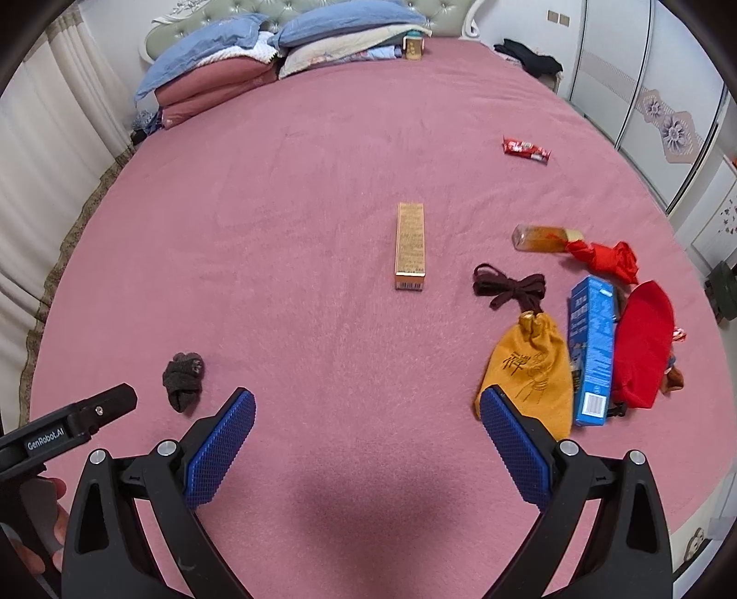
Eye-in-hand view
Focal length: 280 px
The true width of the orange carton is 37 mm.
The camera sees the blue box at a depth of 235 mm.
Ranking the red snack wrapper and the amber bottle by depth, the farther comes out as the red snack wrapper.
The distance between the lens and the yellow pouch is 257 mm.
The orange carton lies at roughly 347 mm from the camera.
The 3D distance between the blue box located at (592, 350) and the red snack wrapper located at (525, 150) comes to 423 mm.
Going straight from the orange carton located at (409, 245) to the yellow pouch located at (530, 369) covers 206 mm.
